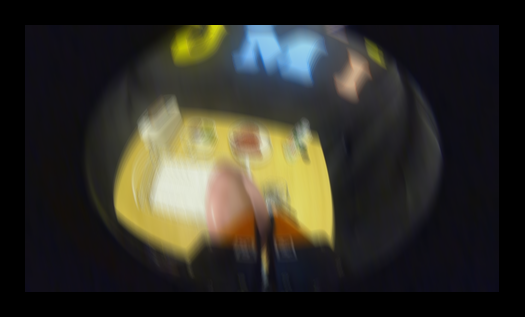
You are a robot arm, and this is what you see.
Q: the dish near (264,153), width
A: 205 mm wide.
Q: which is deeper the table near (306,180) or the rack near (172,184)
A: The table lies farther out.
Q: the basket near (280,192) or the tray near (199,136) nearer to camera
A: Closer: the basket
